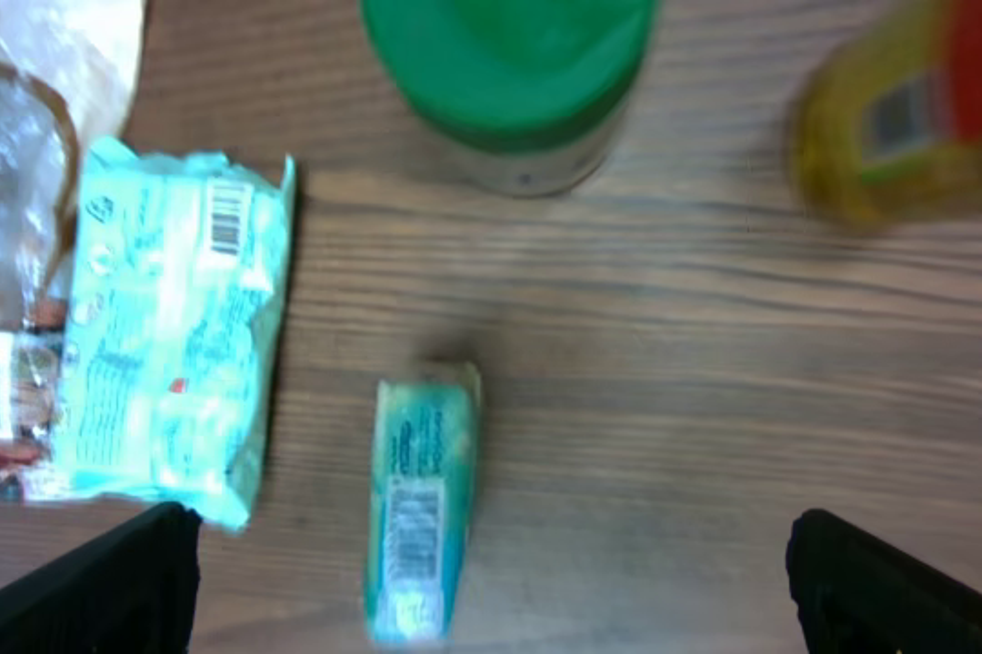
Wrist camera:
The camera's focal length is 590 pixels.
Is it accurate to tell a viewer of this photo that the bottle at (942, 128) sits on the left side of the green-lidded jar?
no
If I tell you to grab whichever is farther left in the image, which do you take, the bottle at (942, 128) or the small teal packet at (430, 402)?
the small teal packet
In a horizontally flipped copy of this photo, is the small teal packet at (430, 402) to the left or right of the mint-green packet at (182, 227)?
left
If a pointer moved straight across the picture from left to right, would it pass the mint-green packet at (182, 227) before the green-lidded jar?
yes
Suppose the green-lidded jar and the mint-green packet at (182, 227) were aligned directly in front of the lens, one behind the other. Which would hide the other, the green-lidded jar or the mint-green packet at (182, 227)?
the green-lidded jar
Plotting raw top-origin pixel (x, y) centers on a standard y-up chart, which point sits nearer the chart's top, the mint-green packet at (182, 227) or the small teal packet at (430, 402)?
the small teal packet
